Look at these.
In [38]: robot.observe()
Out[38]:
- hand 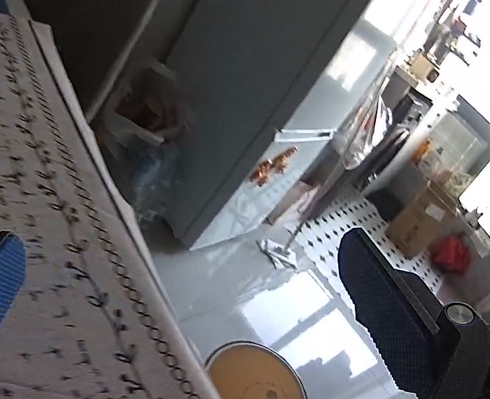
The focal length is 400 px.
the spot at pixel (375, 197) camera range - 3.0 m.
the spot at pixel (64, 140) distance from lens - 0.4 m.
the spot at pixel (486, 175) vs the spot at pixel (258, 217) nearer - The spot at pixel (258, 217).
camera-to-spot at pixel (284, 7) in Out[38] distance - 1.0 m.
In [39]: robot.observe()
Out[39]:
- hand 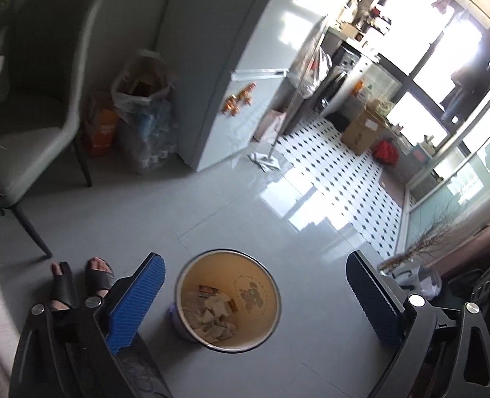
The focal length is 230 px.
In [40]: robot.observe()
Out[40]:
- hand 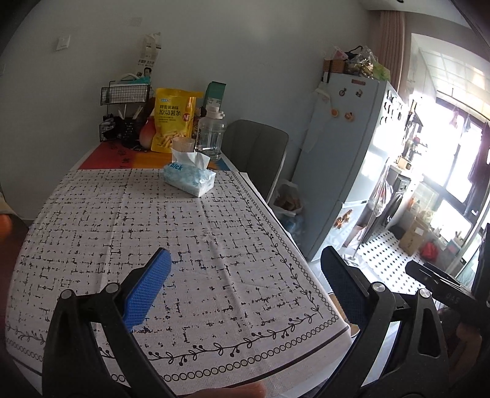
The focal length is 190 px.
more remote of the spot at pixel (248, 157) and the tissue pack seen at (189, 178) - The spot at pixel (248, 157).
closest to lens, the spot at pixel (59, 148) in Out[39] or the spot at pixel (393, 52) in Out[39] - The spot at pixel (59, 148) in Out[39].
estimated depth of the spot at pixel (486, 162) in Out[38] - 2.7 m.
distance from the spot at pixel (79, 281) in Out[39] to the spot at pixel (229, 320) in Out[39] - 0.6 m.
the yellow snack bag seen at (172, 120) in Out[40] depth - 0.7 m.
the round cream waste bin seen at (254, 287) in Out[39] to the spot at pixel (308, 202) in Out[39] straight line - 0.9 m.
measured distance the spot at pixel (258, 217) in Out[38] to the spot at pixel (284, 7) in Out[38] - 0.8 m.
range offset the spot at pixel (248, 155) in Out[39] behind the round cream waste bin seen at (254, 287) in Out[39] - 0.8 m.
